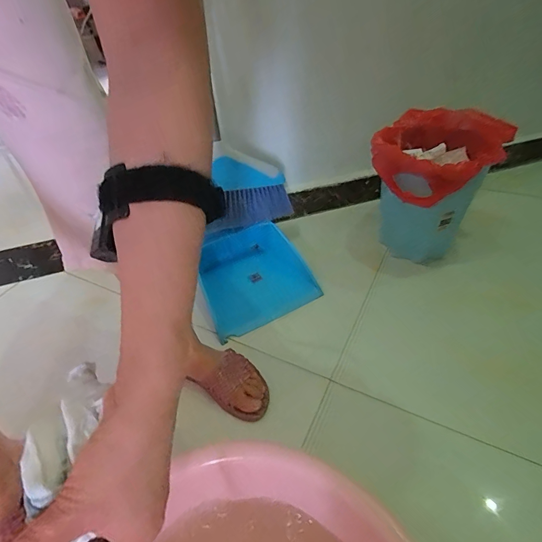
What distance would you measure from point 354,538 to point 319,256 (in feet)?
1.986

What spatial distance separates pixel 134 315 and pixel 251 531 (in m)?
0.369

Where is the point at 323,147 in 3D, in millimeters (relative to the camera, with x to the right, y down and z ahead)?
(136, -319, 911)

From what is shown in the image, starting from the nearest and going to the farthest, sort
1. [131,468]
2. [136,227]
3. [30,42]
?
[131,468], [136,227], [30,42]

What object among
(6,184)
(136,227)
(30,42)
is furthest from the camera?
(6,184)

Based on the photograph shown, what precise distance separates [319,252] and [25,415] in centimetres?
71.6

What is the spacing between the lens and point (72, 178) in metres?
0.374

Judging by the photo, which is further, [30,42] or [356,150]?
[356,150]

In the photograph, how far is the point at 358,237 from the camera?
0.914 m

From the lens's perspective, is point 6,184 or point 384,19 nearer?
point 384,19

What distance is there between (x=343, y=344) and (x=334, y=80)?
23.04 inches

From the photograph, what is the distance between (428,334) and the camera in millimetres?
711

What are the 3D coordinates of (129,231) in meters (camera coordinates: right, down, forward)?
(-0.086, -0.024, 0.216)

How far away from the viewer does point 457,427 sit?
1.817 ft

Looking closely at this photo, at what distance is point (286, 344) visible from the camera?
0.707m

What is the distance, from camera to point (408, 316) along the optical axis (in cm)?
76.3

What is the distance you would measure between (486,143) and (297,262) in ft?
1.457

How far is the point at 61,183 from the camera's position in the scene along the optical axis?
38.6 centimetres

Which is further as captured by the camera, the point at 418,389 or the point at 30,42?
the point at 418,389

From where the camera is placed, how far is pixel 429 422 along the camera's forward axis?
1.878 feet

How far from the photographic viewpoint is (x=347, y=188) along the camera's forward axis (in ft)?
3.216

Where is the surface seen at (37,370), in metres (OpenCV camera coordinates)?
(-0.487, 0.208, 0.742)

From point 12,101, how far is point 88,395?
0.286 m
